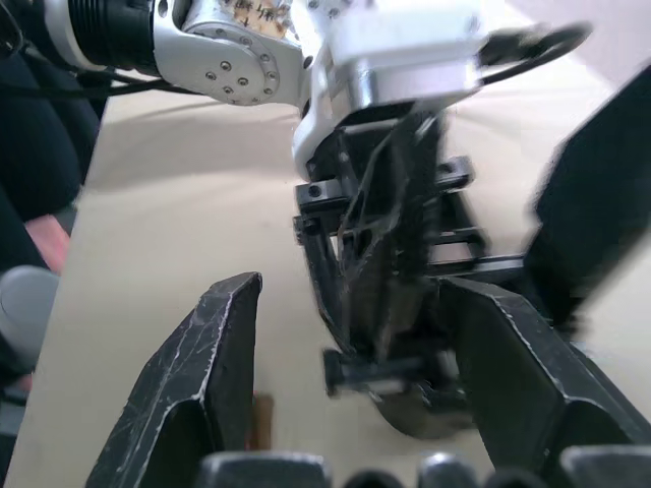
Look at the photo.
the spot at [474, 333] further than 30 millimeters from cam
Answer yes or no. Yes.
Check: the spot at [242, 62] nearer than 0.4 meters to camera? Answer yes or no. Yes.
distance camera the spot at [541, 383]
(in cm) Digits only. 6.1
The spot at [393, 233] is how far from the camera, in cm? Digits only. 7.7
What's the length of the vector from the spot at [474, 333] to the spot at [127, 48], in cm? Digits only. 20.8
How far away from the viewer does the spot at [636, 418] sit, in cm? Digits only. 5.6
